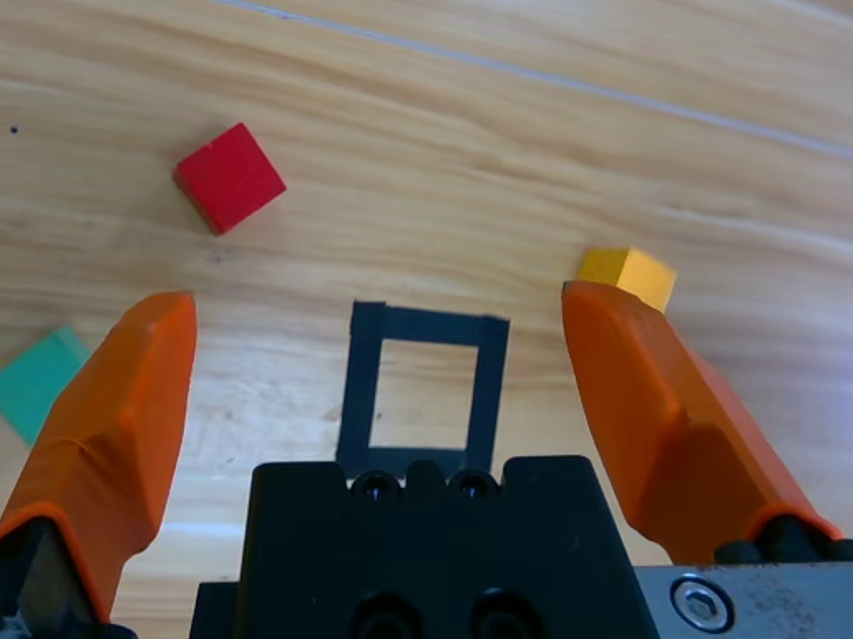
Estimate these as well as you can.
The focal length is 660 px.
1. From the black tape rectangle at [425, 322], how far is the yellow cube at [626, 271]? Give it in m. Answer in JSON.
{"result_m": 0.122}
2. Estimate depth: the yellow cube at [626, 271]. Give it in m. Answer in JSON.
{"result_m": 0.383}
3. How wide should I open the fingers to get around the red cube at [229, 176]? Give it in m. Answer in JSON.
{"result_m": 0.043}
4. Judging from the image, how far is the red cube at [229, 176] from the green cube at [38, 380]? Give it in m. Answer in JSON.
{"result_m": 0.128}
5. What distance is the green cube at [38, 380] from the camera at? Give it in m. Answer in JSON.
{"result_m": 0.292}
